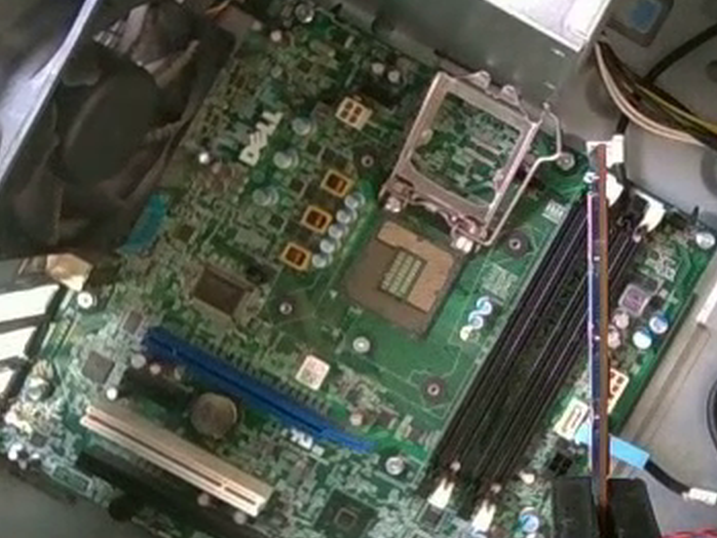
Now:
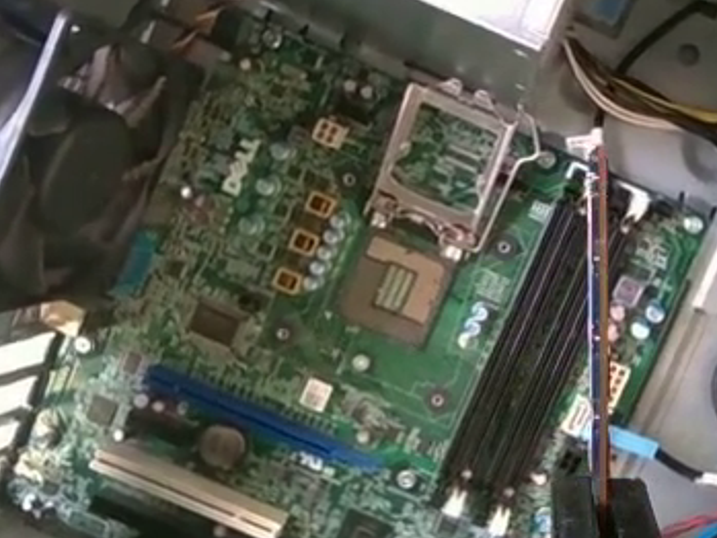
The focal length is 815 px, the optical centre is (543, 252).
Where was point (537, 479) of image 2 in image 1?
[525, 478]
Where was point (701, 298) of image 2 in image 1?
[705, 314]
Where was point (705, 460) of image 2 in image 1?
[694, 476]
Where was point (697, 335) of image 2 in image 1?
[697, 350]
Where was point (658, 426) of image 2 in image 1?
[650, 437]
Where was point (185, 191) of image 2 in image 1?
[203, 157]
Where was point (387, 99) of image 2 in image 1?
[413, 85]
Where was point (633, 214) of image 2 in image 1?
[647, 224]
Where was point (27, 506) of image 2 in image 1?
[13, 455]
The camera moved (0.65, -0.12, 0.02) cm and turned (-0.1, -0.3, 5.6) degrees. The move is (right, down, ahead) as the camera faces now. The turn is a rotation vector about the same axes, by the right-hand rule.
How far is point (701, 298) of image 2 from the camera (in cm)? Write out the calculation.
Match in image 1: (705, 314)
Lens distortion: small
Corrected for the turn = (705, 314) rotated by (0.1, 0.3, -5.6) degrees = (715, 296)
Disparity in x = 715 - 701 = 14 px
Pixels from centre = 715 - 543 = 172 px
Depth = (focal length * move right - pixels from centre * move ahead) / disparity = (815 * 0.65 - 172 * 0.02) / 14 = (529.75 - 3.44) / 14 = 526.31 / 14 = 37.6 cm
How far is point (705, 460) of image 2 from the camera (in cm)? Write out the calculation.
Match in image 1: (694, 476)
Lens distortion: small
Corrected for the turn = (694, 476) rotated by (0.1, 0.3, -5.6) degrees = (719, 459)
Disparity in x = 719 - 705 = 14 px
Pixels from centre = 719 - 543 = 176 px
Depth = (focal length * move right - pixels from centre * move ahead) / disparity = (815 * 0.65 - 176 * 0.02) / 14 = (529.75 - 3.52) / 14 = 526.23 / 14 = 37.6 cm
